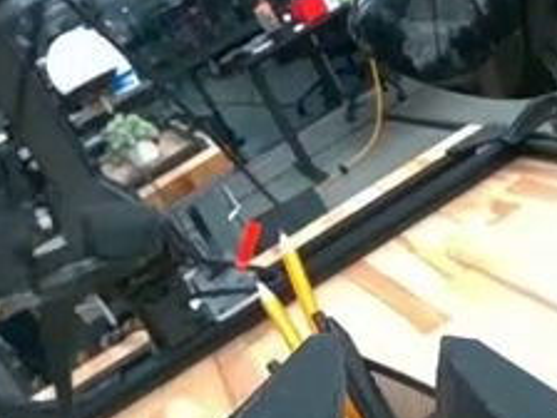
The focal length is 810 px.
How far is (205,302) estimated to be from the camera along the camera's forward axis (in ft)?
2.479

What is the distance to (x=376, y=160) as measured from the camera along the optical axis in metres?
3.941

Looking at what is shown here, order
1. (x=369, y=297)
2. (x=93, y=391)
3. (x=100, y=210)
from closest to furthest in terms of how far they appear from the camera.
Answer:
(x=100, y=210) → (x=369, y=297) → (x=93, y=391)

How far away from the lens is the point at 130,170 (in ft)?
6.463

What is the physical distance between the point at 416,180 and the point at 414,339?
0.929 feet

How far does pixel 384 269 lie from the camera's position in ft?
2.301

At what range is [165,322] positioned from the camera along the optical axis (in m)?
0.737

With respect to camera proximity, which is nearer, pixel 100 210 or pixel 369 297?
pixel 100 210

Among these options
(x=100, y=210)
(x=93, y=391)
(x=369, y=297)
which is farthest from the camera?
(x=93, y=391)

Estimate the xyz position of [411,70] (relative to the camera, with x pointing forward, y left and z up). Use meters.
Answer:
(0.435, -0.072, 0.074)

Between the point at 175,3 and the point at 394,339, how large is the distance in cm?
415.7

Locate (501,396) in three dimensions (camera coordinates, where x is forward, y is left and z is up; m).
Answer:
(0.084, -0.024, -0.020)

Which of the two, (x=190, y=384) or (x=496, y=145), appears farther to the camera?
(x=496, y=145)

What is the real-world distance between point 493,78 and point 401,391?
0.180m

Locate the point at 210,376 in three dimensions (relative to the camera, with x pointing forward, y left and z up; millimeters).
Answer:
(686, 57, -142)

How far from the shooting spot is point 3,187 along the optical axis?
441 millimetres

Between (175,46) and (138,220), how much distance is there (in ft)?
13.811

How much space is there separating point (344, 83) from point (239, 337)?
13.528 ft

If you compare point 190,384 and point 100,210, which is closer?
point 100,210

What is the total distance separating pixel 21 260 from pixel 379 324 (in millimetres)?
281

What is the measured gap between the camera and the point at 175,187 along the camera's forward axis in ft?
5.695

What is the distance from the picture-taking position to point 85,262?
17.87 inches

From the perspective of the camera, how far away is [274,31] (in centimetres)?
445.6
